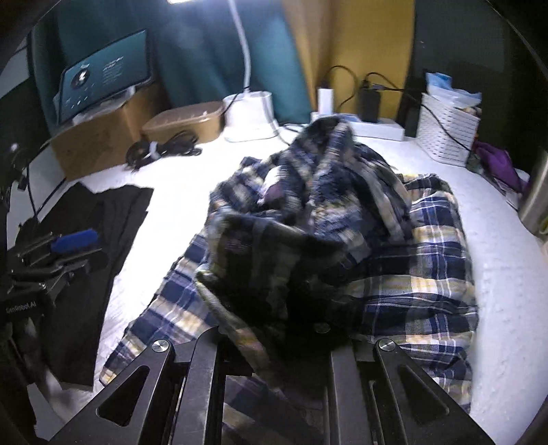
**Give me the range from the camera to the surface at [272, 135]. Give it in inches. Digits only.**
13.7

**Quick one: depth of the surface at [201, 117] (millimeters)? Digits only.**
312

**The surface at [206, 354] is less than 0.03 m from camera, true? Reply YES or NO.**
NO.

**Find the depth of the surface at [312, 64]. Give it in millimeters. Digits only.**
285

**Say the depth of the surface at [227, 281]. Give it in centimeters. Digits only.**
7.5

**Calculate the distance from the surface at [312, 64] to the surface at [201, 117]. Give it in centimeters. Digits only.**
22.5

